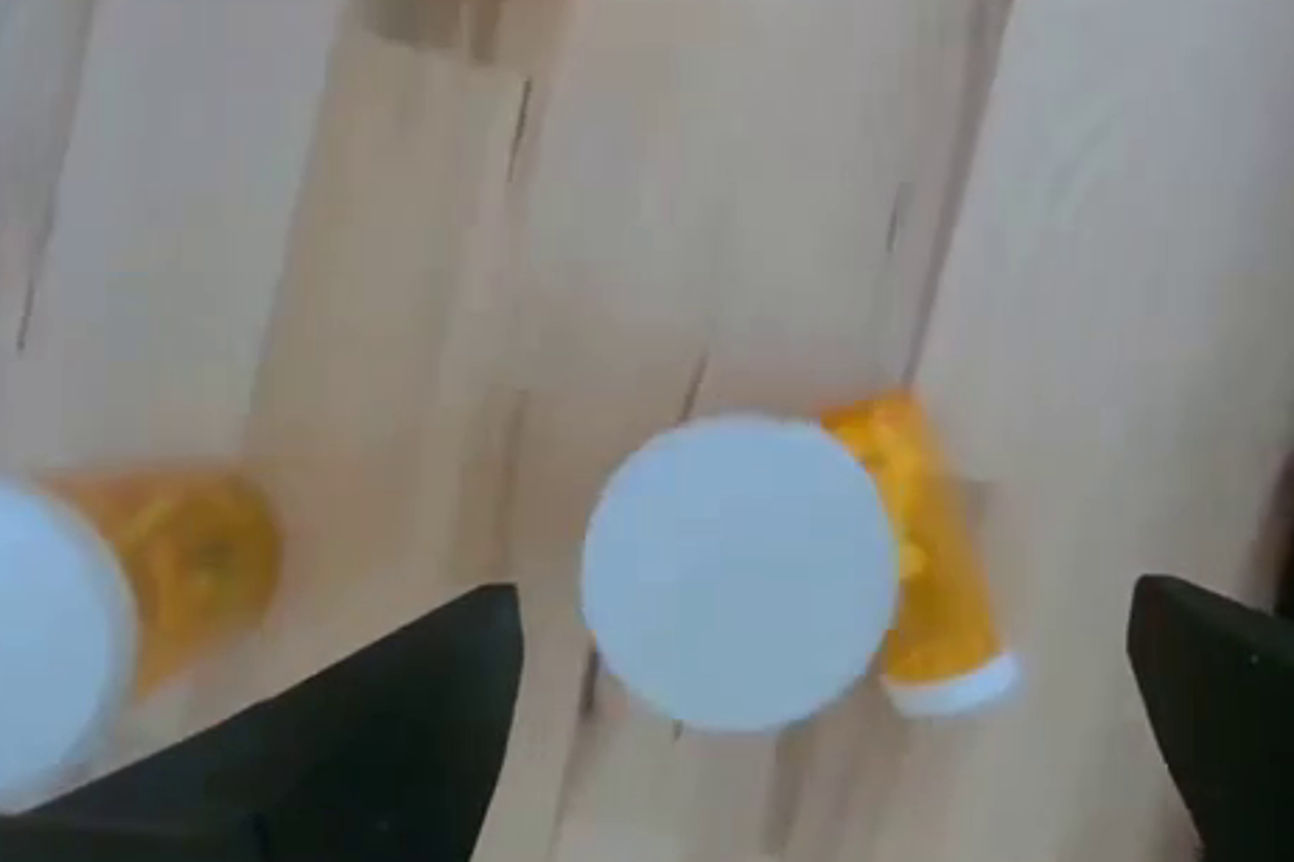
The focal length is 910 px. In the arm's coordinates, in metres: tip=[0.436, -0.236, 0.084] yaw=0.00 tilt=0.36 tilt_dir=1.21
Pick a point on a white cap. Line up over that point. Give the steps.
White cap: at (740, 572)
Where the gripper would land: (793, 602)
Error right in the image: about -0.008 m
Error up in the image: about 0.005 m
Image right, in the arm's axes = (cos(yaw), sin(yaw)) = (cos(0.00), sin(0.00)) = (1.000, 0.000)
Image up, in the arm's axes = (-sin(yaw), cos(yaw)) = (0.000, 1.000)
Move = error right * image right + error up * image up = -0.008 * (1.000, 0.000) + 0.005 * (0.000, 1.000) = (-0.008, 0.005) m
Target = tip + move = (0.436, -0.236) + (-0.008, 0.005) = (0.428, -0.231) m
Length of the move = sqrt((-0.008)^2 + 0.005^2) = 0.009 m
Lined up to begin with (within 0.02 m)? 0.009 < 0.02, so yes
